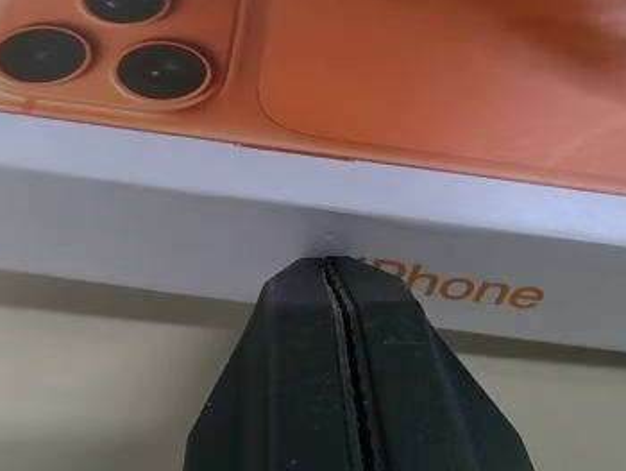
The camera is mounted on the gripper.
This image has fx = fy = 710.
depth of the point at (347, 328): 0.08 m.
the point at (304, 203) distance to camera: 0.09 m.
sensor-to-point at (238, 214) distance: 0.09 m.
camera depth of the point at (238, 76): 0.11 m.
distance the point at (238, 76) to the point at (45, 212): 0.03 m.
